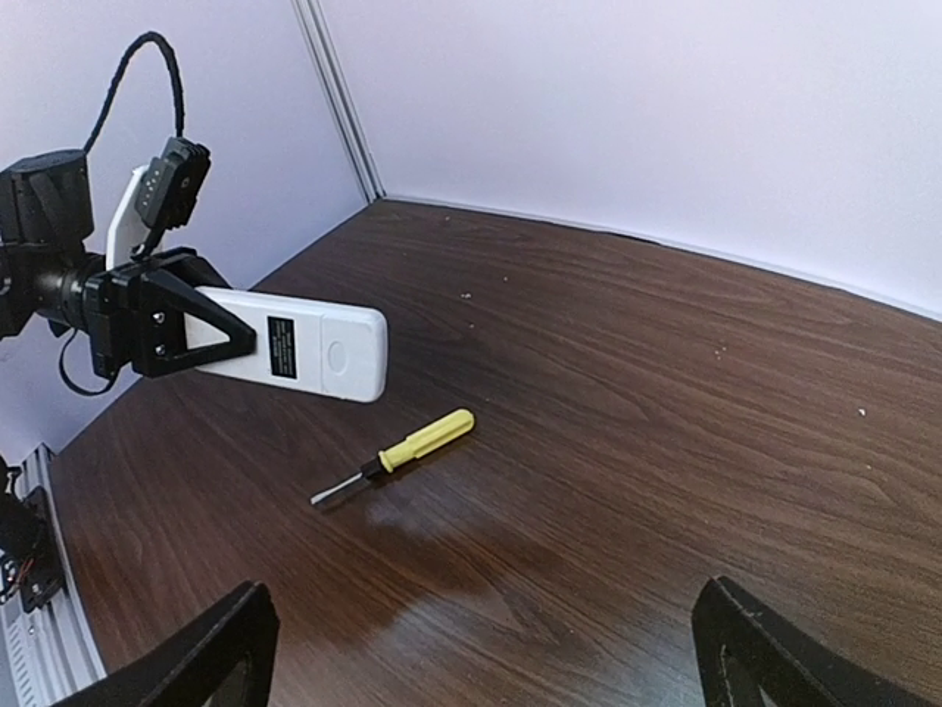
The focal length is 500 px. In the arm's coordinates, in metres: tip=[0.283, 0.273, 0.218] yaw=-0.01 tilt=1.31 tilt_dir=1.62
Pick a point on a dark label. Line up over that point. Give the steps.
Dark label: at (280, 327)
Where the gripper would land: below the image
Offset right in the image ~ -0.123 m
Offset up in the image ~ 0.178 m
Image right, in the arm's axes = (cos(yaw), sin(yaw)) = (cos(-0.01), sin(-0.01)) = (1.000, -0.010)
Image up, in the arm's axes = (-sin(yaw), cos(yaw)) = (0.010, 1.000)
Move = offset right * image right + offset up * image up = -0.123 * (1.000, -0.010) + 0.178 * (0.010, 1.000) = (-0.121, 0.179) m
Goal = tip + move = (0.283, 0.273) + (-0.121, 0.179) = (0.162, 0.452) m
Distance to move = sqrt((-0.121)**2 + 0.179**2) = 0.216 m
Lined up before the move (within 0.02 m)? 0.216 >= 0.02, so no
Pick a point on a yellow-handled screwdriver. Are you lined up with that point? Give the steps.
Yellow-handled screwdriver: at (452, 426)
Where the gripper would land: below the image
Offset right in the image ~ -0.069 m
Offset up in the image ~ 0.233 m
Image right, in the arm's axes = (cos(yaw), sin(yaw)) = (cos(-0.01), sin(-0.01)) = (1.000, -0.010)
Image up, in the arm's axes = (-sin(yaw), cos(yaw)) = (0.010, 1.000)
Move = offset right * image right + offset up * image up = -0.069 * (1.000, -0.010) + 0.233 * (0.010, 1.000) = (-0.067, 0.234) m
Goal = tip + move = (0.283, 0.273) + (-0.067, 0.234) = (0.216, 0.507) m
Distance to move = sqrt((-0.067)**2 + 0.234**2) = 0.243 m
Lined up (within 0.02 m)? 0.243 >= 0.02, so no
